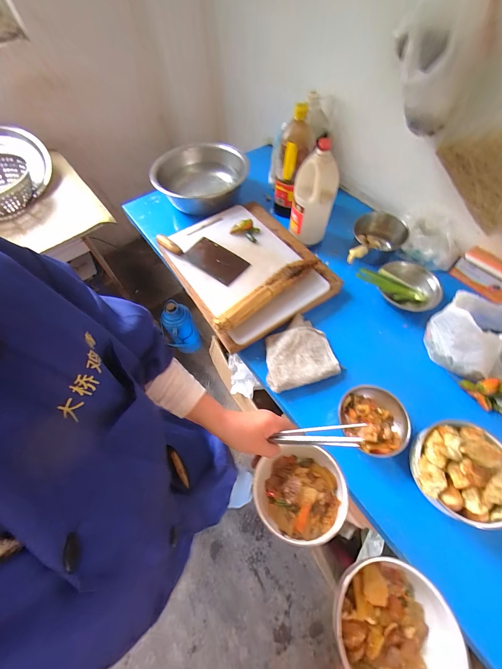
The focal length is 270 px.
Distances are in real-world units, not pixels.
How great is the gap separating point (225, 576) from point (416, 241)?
4.572ft

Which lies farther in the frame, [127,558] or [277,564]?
[277,564]

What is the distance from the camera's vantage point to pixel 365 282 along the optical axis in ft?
2.35

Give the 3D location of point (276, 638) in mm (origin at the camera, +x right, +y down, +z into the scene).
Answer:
(92, 1086, 947)

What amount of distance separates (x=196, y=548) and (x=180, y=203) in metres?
1.34

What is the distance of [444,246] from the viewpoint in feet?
2.61

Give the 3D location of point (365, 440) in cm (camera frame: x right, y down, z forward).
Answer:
(23.3, 21.5, 53.7)

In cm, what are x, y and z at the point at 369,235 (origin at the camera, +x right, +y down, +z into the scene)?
(37.9, -31.9, 85.0)

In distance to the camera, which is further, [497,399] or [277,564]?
[277,564]

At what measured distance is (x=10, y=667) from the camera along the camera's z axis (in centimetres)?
15.1

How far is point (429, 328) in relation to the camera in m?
0.67

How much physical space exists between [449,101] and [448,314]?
19.11 inches

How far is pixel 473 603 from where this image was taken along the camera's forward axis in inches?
19.26

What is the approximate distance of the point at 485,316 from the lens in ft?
2.15

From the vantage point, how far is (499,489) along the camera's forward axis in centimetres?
44.9

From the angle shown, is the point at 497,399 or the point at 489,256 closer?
the point at 497,399

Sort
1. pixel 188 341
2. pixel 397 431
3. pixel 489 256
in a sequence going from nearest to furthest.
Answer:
pixel 397 431 → pixel 489 256 → pixel 188 341

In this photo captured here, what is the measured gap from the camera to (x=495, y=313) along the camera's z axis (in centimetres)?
64.2

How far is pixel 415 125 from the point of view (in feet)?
2.21

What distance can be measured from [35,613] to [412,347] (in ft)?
2.60

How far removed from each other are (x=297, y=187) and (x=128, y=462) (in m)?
0.79

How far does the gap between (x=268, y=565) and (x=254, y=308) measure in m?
1.05

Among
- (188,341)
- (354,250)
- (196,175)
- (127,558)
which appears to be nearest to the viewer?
(127,558)
